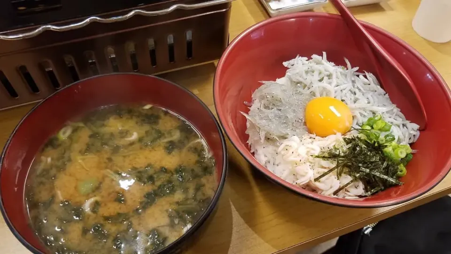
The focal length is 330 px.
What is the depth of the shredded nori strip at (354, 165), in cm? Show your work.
Endpoints: (315, 157), (401, 182)
Real size ≈ 6.5 cm
Size in pixels = sqrt((401 - 315)^2 + (182 - 157)^2) = 90 px
Distance = focal length * real size / size in pixels = 330 * 6.5 / 90 = 23.8 cm
